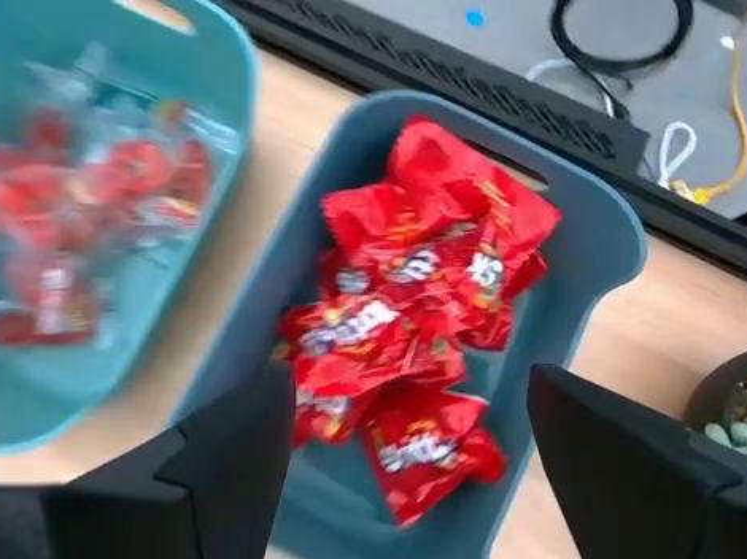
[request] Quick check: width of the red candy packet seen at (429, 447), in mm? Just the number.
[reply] 55
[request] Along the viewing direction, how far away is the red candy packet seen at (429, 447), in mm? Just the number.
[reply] 232
